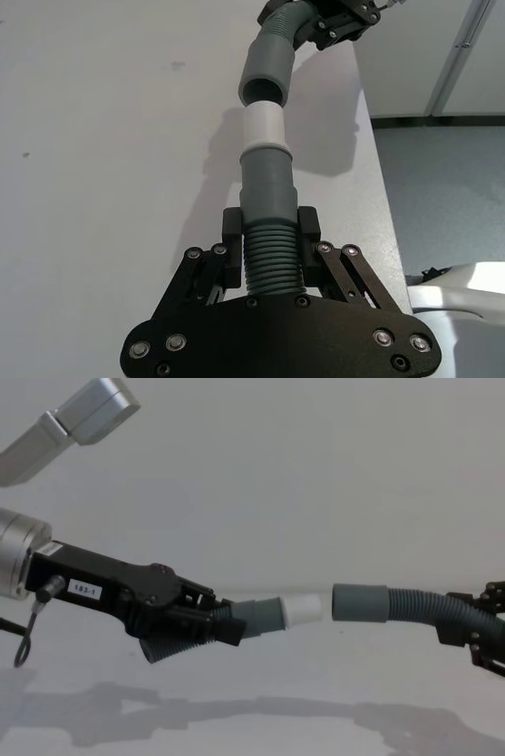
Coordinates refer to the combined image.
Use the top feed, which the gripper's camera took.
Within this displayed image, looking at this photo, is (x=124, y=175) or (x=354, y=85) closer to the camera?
(x=124, y=175)

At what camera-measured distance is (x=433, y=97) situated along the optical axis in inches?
45.87

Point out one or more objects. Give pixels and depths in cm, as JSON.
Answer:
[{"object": "grey floor", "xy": [475, 196], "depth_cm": 110.3}]

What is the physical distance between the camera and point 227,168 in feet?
1.018

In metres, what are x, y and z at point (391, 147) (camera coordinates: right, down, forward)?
(0.488, -0.145, 1.242)

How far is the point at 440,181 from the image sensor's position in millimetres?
1142

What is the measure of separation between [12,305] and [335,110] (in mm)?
302

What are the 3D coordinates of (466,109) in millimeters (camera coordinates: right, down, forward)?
(736, -273, 1202)

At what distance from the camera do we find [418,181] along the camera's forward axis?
1144 millimetres

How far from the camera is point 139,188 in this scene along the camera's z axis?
0.945 feet

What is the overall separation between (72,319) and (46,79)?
0.929 feet

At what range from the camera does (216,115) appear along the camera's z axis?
1.174 feet

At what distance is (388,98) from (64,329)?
3.892 ft

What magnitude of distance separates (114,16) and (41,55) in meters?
0.129

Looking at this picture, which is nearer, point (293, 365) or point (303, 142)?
point (293, 365)

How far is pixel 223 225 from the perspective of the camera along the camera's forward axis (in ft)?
0.532

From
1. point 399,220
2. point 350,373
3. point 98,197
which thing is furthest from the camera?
point 399,220

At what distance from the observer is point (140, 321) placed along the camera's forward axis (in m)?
0.217
